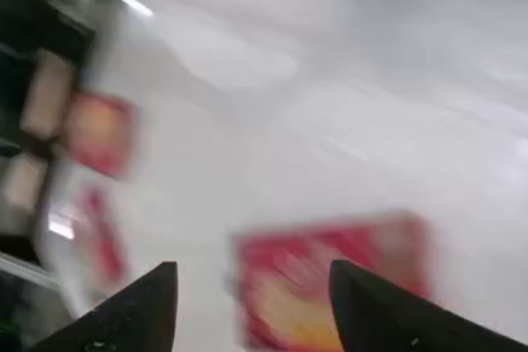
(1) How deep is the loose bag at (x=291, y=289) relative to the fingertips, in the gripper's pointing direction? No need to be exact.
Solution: Close to 18cm.
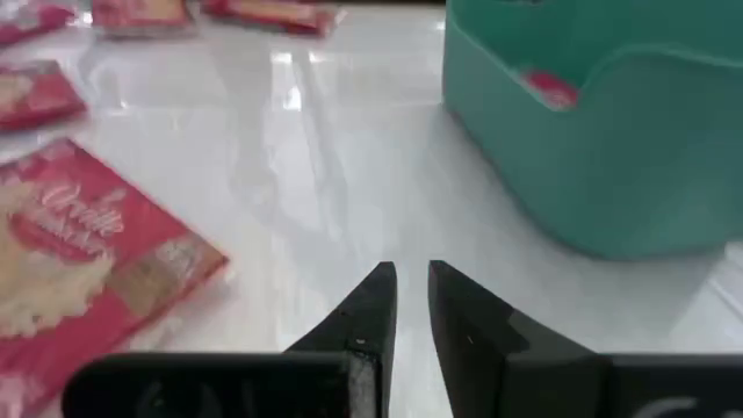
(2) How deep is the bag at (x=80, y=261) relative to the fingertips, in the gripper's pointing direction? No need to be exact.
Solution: Close to 6cm.
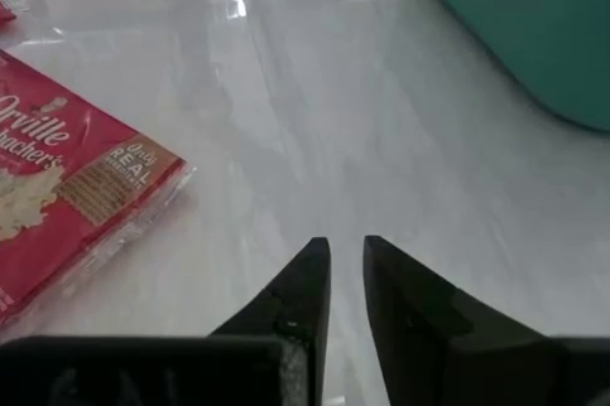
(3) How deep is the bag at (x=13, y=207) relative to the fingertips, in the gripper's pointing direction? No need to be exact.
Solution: Close to 5cm.
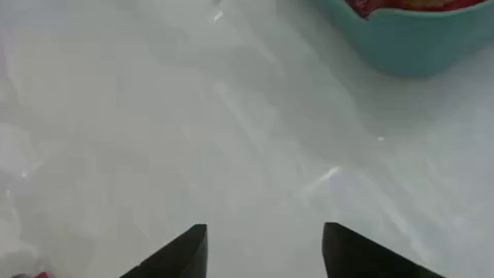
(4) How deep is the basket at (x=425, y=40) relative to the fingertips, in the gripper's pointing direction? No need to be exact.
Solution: Close to 13cm.
